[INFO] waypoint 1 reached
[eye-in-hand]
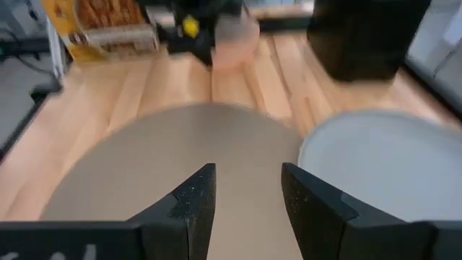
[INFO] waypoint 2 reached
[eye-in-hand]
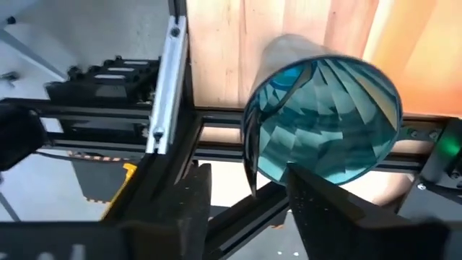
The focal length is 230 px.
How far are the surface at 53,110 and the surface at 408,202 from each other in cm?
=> 52.5 cm
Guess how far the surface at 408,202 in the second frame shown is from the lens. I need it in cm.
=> 33.3 cm
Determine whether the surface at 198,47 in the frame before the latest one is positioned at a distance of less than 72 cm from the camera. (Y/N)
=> Y
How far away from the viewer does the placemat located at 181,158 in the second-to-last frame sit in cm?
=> 35.0 cm
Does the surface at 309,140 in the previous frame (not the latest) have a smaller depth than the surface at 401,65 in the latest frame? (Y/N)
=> N
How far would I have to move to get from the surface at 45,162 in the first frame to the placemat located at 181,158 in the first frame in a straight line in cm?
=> 21.5 cm
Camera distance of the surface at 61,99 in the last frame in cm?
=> 33.3 cm
